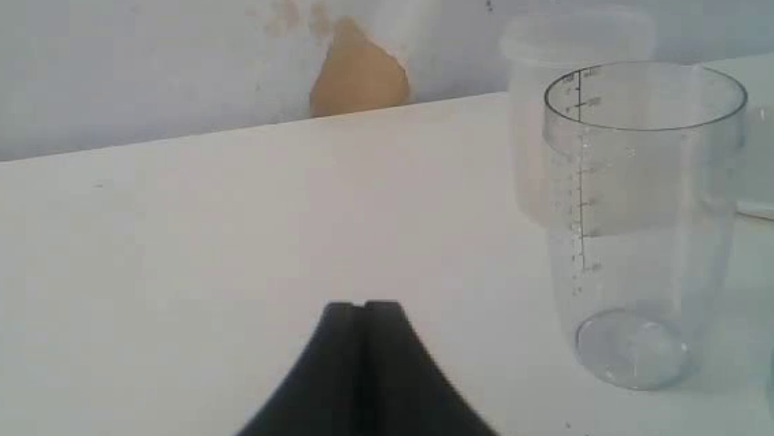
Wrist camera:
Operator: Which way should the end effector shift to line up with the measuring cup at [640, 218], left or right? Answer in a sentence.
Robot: Pretty sure it's right.
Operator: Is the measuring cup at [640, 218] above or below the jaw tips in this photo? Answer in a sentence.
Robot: The measuring cup at [640, 218] appears above the jaw tips in the photo.
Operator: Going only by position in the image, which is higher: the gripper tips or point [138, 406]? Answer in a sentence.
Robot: The gripper tips are higher in the image.
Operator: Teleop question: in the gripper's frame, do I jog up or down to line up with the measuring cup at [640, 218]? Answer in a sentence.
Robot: Move the gripper down.
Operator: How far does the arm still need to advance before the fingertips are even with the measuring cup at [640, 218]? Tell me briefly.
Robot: Still 0.160 m.
